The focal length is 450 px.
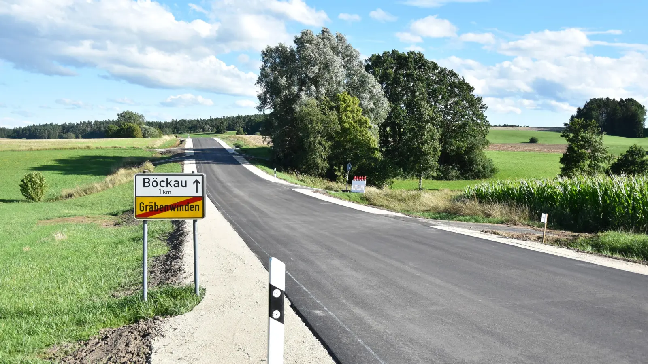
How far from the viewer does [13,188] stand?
40.6 meters

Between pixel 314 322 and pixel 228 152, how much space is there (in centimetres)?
5866

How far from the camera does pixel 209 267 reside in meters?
9.34

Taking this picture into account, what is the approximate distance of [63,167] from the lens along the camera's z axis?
168 ft

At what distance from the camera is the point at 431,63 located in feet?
190

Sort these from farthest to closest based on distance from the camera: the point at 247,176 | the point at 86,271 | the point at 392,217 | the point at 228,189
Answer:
1. the point at 247,176
2. the point at 228,189
3. the point at 392,217
4. the point at 86,271

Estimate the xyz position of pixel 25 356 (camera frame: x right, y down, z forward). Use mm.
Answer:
(-3376, 1973, 5102)

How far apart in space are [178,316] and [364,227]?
31.6 ft

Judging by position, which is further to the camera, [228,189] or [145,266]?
[228,189]

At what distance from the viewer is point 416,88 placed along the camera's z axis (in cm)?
5438

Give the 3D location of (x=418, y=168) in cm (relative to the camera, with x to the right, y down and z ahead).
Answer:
(990, -147, 4741)

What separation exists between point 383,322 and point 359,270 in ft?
10.1

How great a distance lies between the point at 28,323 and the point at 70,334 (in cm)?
112

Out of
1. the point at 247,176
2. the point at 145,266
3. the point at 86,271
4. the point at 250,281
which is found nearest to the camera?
the point at 145,266

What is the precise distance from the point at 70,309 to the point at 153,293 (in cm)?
119

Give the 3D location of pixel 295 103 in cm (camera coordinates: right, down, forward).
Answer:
(-292, -791, 4550)

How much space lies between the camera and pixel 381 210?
69.6 ft

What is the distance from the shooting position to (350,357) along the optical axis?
5117 millimetres

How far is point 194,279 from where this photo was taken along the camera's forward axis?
24.8ft

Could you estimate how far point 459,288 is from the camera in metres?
7.80

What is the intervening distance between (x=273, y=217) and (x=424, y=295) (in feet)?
36.1

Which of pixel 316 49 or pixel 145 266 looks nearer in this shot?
pixel 145 266
